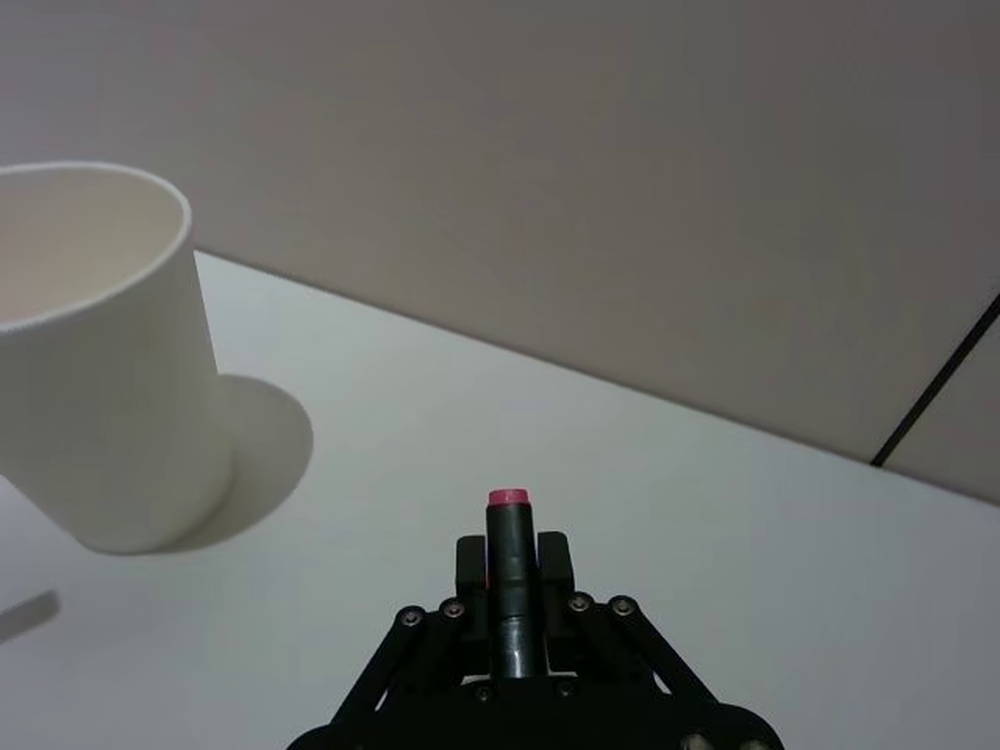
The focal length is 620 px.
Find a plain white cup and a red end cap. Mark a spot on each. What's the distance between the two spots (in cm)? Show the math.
Plain white cup: at (113, 433), depth: about 17.6 cm
Red end cap: at (502, 496), depth: about 16.0 cm
Offset across the image: about 11.3 cm
Depth offset = 17.6 - 16.0 = 1.6 cm
Total distance = sqrt(offset across the image^2 + depth offset^2) = sqrt(11.3^2 + 1.6^2) = 11.4 cm
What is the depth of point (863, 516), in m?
0.253
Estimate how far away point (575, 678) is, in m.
0.111
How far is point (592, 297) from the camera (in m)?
0.275
